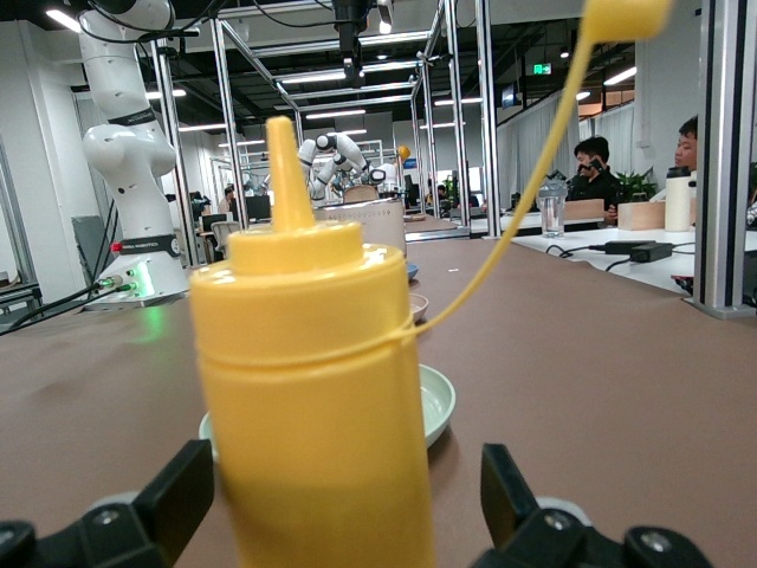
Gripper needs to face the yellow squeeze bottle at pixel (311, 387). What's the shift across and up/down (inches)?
Left 0.2 inches, up 1.7 inches
